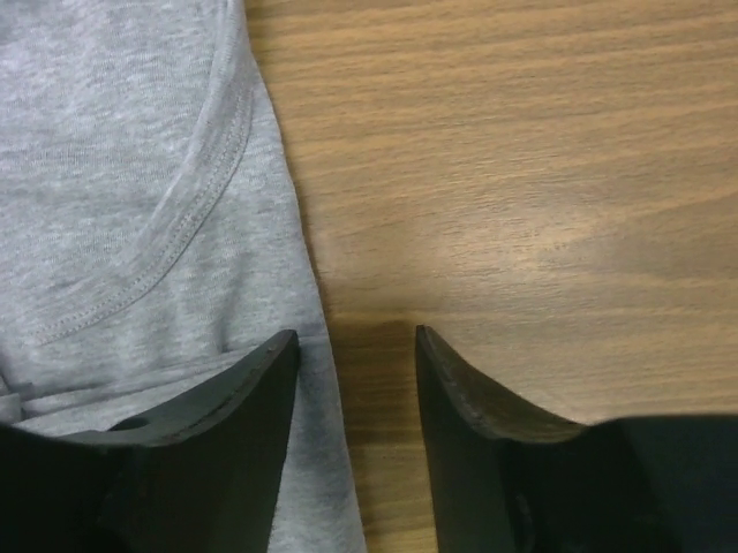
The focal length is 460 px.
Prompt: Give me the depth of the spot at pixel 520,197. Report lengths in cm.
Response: 15.7

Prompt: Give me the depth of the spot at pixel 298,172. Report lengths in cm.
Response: 15.8

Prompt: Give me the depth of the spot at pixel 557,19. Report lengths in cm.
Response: 15.4

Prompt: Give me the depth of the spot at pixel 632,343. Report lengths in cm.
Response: 15.9

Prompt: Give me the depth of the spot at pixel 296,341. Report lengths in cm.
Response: 14.5

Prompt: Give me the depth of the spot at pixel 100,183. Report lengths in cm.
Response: 15.4

